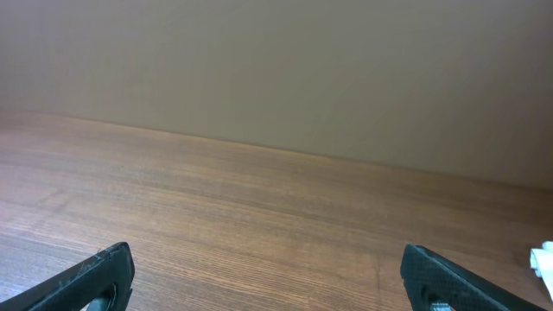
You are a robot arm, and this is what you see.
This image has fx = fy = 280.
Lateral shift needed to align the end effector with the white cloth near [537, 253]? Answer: 32.9 centimetres to the right
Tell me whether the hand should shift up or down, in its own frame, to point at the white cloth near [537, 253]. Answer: down
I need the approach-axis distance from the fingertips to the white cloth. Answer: 19.7 centimetres
